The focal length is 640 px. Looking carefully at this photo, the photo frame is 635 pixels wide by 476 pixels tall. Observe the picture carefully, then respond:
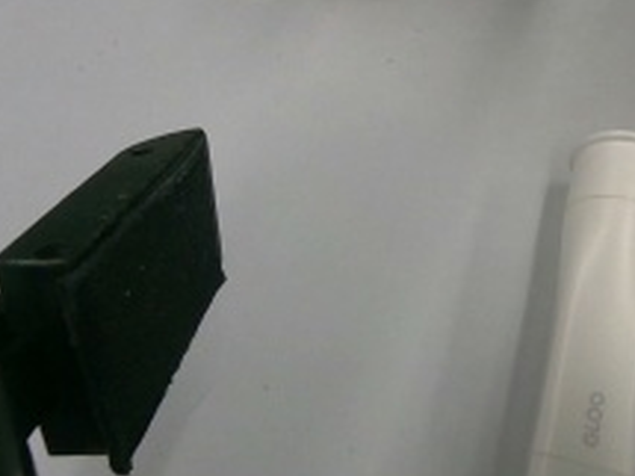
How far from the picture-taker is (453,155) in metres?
0.18

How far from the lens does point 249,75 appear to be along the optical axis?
0.21m

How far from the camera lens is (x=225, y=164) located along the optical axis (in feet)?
0.64

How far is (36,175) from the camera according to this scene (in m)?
0.20

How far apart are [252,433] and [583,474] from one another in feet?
0.24

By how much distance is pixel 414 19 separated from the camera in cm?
21.0

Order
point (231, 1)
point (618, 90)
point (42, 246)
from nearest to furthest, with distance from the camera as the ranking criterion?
point (42, 246), point (618, 90), point (231, 1)

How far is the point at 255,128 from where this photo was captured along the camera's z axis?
7.83 inches

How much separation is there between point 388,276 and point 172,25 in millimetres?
126

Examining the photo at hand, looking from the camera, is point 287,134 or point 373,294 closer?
point 373,294

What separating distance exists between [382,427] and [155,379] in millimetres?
73

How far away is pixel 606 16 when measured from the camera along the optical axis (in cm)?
19.5

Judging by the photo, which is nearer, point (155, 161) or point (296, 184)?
point (155, 161)

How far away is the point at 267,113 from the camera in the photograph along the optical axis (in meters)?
0.20

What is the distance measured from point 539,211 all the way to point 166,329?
0.11m

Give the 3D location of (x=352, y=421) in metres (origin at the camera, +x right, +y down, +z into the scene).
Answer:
(0.009, 0.042, 0.150)

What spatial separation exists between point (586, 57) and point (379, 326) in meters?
0.11

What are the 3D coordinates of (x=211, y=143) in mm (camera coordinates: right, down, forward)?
(-31, -29, 200)

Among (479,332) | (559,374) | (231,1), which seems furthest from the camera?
(231,1)

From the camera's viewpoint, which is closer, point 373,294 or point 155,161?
point 155,161

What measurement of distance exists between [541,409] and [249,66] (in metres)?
0.14

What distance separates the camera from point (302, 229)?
0.18 metres

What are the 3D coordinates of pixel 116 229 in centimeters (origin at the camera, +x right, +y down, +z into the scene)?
(-2.3, -0.1, 8.0)
